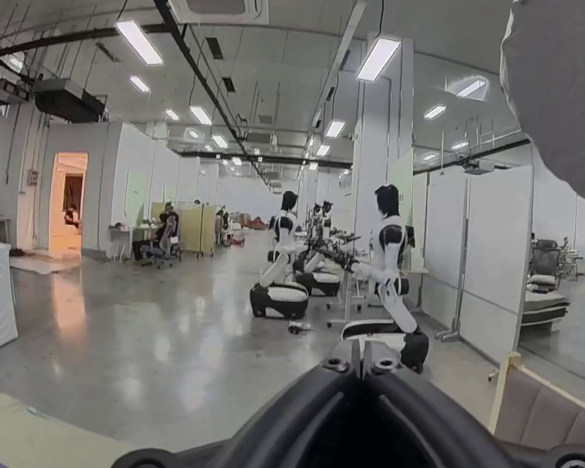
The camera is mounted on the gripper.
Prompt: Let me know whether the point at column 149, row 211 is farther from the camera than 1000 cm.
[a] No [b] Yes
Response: a

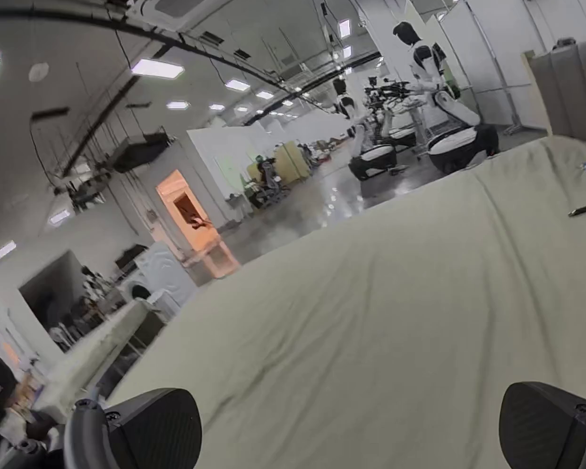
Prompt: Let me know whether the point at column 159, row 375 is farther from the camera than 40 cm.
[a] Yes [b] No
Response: a

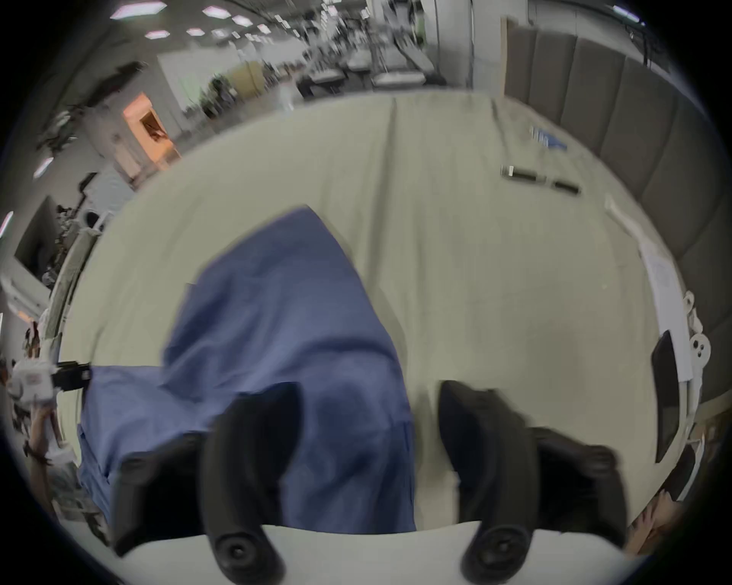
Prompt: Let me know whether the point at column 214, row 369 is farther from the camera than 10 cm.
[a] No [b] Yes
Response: b

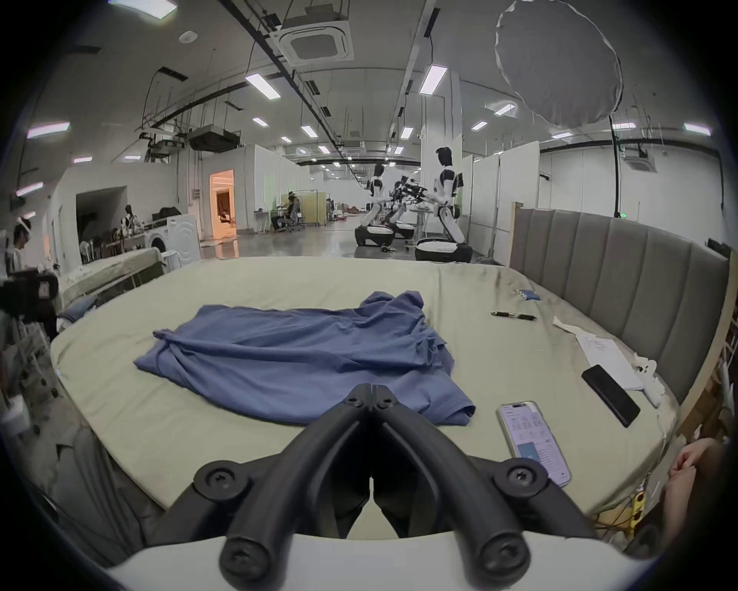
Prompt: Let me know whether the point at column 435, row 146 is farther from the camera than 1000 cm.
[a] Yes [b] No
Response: b

